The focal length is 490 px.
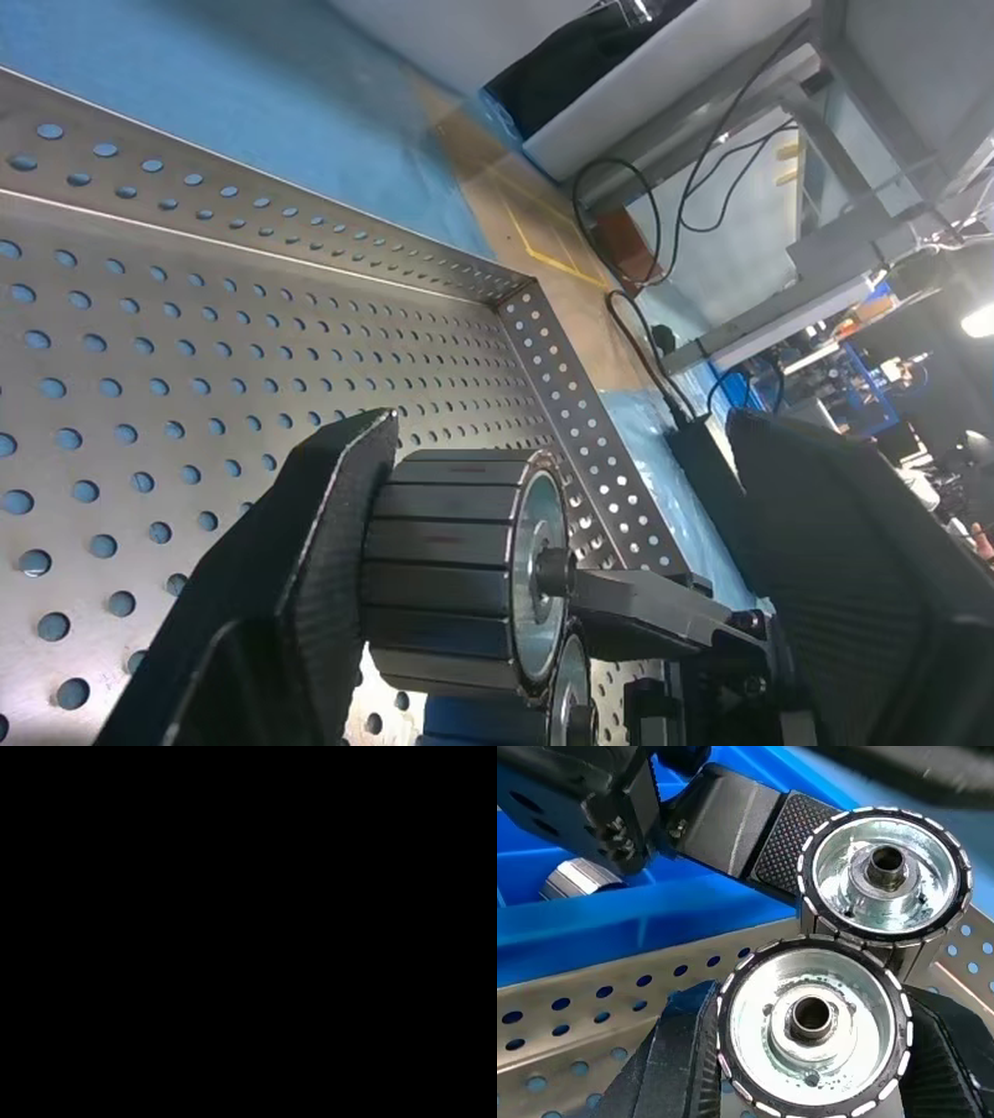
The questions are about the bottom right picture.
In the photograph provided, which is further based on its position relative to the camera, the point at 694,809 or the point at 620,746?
the point at 694,809

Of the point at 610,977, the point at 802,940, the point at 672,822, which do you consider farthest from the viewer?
the point at 610,977

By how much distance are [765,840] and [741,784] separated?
1.6 cm

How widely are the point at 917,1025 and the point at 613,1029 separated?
145mm

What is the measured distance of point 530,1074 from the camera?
17.5 centimetres

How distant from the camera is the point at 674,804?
126 mm

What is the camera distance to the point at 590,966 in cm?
18.4

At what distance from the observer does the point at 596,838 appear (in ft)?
0.317

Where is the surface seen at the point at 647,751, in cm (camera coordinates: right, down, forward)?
(-2.1, -3.8, 10.4)

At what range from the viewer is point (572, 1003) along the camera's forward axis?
0.185 meters

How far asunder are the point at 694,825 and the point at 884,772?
68 mm

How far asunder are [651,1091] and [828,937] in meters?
0.042

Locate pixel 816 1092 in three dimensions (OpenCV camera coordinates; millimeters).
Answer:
(12, 26, 79)

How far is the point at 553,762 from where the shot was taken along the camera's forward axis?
3.39 inches

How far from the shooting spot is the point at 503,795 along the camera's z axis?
0.099 m

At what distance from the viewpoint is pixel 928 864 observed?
0.313 feet

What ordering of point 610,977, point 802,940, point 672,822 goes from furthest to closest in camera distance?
point 610,977 > point 672,822 > point 802,940

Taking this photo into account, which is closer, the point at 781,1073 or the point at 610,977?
the point at 781,1073

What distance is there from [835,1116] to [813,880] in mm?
44

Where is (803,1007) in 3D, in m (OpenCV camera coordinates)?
(0.010, 0.013, 0.082)

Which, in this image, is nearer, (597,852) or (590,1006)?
(597,852)

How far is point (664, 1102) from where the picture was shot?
0.207 ft

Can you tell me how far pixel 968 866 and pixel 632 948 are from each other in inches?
5.20
